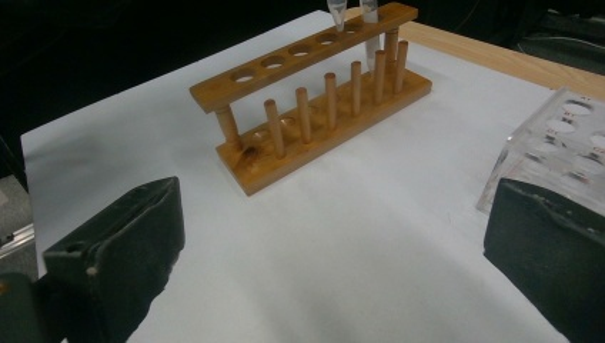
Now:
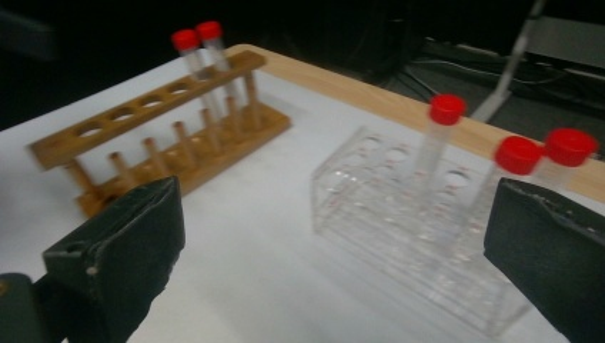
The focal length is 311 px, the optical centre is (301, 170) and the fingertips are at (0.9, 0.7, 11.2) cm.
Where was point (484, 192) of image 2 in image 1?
out of view
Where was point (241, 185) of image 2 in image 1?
[383, 149]
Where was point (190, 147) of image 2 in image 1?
[335, 103]
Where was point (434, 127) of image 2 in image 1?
out of view
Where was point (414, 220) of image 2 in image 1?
out of view
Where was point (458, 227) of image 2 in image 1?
out of view
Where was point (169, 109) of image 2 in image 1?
[315, 61]
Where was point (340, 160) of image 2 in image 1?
[540, 124]
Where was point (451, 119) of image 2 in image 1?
out of view
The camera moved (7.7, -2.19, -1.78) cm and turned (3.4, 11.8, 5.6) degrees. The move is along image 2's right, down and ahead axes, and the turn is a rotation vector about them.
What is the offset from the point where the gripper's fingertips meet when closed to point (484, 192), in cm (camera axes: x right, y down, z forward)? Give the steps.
In image 1: out of view, so can't triangulate
Depth by eye ≈ 20.1 cm
Right of the camera = (x - centre x) · depth / focal length = (484 - 301) · 20.1 / 311 = 11.8 cm
Down from the camera = (y - centre y) · depth / focal length = (192 - 170) · 20.1 / 311 = 1.4 cm
From the fingertips = (right, down, depth) - fingertips = (11.8, 1.4, 20.1) - (0.9, 0.7, 11.2) = (10.9, 0.7, 8.9) cm
Is that point where the fingertips would close? no
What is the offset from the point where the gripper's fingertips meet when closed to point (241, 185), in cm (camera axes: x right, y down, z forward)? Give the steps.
In image 1: (383, 149)
Lens distortion: small
Without the rotation = (383, 149) rotated by (-3.4, -11.8, -5.6) degrees = (316, 163)
Disparity in x = 316 - 241 = 75 px
Pixels from centre = 316 - 301 = 15 px
Depth = (focal length · move right - pixels from centre · move ahead) / disparity = (311 · 7.7 - 15 · (-1.78)) / 75 = (2394.7 - (-26.7)) / 75 = 2421.4 / 75 = 32.3 cm
Right of the camera = (x - centre x) · depth / focal length = (241 - 301) · 32.3 / 311 = -6.2 cm
Down from the camera = (y - centre y) · depth / focal length = (185 - 170) · 32.3 / 311 = 1.6 cm
From the fingertips = (right, down, depth) - fingertips = (-6.2, 1.6, 32.3) - (0.9, 0.7, 11.2) = (-7.1, 0.9, 21.1) cm
Is that point where the fingertips would close? no
